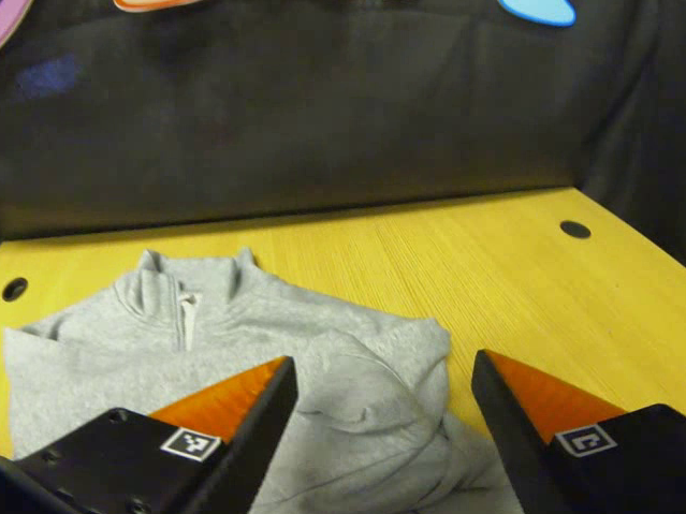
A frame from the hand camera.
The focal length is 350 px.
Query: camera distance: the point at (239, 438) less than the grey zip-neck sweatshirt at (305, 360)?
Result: Yes
